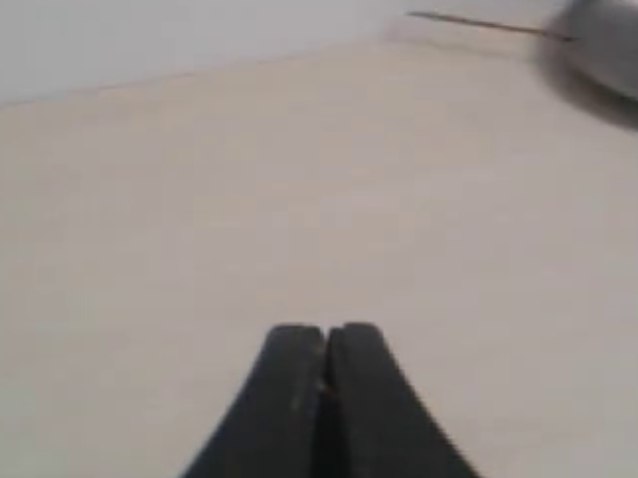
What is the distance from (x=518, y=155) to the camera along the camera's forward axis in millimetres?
535

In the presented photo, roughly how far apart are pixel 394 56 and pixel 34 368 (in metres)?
0.316

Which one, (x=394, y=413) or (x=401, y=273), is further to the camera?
(x=401, y=273)

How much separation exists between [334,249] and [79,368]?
13.3 centimetres

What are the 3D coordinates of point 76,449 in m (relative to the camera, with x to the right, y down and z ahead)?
(-0.097, 0.083, 0.404)

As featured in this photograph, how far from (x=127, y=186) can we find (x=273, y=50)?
16.6 cm

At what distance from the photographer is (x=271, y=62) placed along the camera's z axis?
640 mm

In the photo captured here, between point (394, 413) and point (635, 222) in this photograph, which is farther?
point (635, 222)

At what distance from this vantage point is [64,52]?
0.620 metres

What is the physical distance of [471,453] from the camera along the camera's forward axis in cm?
38.7

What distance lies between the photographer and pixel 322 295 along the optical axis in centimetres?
46.2

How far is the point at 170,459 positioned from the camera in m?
0.397

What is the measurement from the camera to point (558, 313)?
442 mm

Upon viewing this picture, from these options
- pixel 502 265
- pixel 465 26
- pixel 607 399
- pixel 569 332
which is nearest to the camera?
pixel 607 399

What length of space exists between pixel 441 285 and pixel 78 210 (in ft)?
0.662

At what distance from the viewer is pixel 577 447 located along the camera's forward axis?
0.387 m

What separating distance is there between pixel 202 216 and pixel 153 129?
0.318 ft

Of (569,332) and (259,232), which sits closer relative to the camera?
(569,332)

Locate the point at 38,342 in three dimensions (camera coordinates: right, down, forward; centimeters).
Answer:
(-12.7, 4.6, 45.1)

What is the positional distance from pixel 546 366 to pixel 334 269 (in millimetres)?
111

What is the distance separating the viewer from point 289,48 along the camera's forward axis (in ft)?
2.138

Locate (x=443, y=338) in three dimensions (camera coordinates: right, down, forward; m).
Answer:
(0.054, 0.043, 0.435)

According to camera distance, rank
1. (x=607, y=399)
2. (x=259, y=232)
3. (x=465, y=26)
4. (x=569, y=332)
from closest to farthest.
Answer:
(x=607, y=399)
(x=569, y=332)
(x=259, y=232)
(x=465, y=26)
